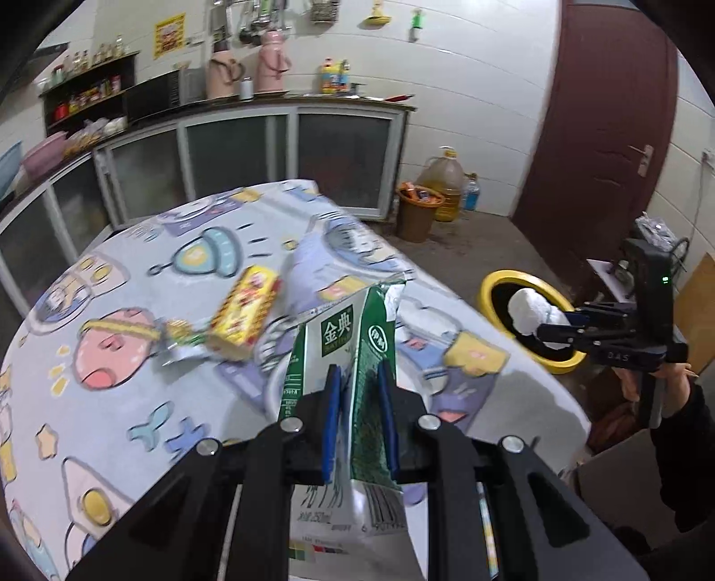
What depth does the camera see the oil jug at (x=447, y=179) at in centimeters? Roughly 158.8 centimetres.
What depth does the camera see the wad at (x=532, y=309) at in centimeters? Roughly 22.5 centimetres.
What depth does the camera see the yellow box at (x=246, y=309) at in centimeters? Roughly 29.0 centimetres.
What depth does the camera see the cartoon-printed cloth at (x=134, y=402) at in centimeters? Roughly 22.1 centimetres.
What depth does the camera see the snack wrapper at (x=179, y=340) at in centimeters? Roughly 24.4 centimetres.
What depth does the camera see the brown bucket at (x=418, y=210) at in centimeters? Roughly 137.3 centimetres.
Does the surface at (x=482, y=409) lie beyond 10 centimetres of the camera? Yes.
